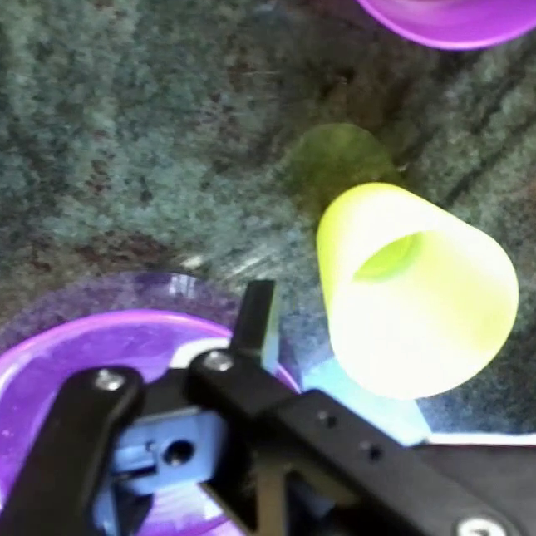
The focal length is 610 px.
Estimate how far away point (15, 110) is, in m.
0.26
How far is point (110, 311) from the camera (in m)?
0.30
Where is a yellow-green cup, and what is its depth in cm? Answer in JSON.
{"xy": [416, 296], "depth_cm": 29.9}
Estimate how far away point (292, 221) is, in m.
0.30
